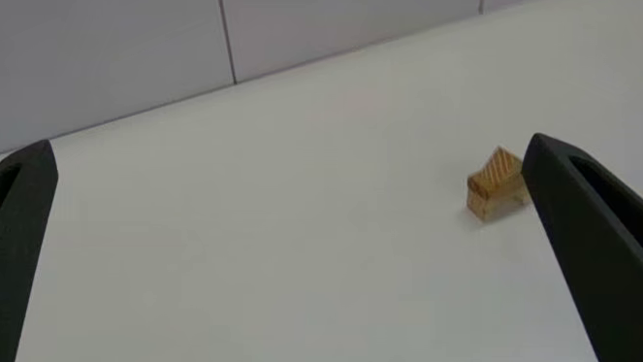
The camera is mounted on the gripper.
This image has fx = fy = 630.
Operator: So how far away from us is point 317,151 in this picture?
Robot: 776 mm
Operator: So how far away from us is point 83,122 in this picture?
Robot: 832 mm
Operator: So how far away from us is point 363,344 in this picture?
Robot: 570 mm
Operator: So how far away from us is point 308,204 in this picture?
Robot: 709 mm
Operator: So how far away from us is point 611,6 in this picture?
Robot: 998 mm
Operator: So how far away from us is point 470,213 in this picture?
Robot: 685 mm
